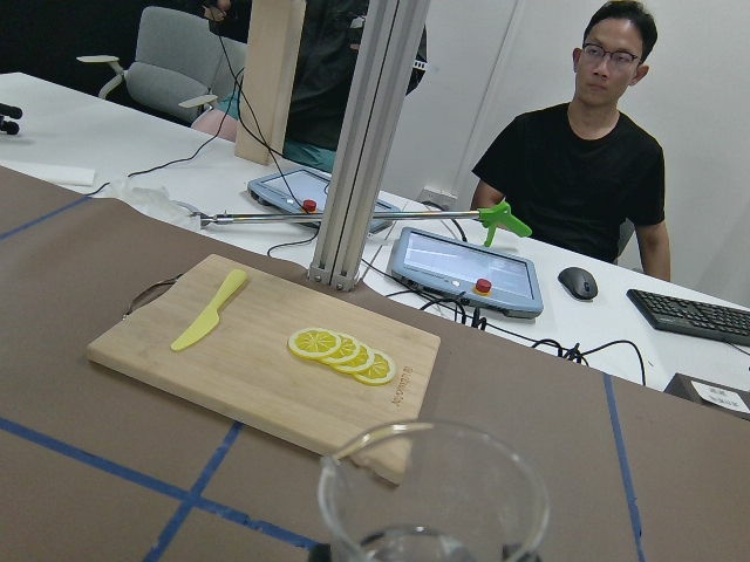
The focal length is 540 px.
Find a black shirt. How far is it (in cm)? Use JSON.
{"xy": [571, 186], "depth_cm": 160.5}
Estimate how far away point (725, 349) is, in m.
1.135
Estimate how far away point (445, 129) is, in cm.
255.0
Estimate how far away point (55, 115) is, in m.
1.349
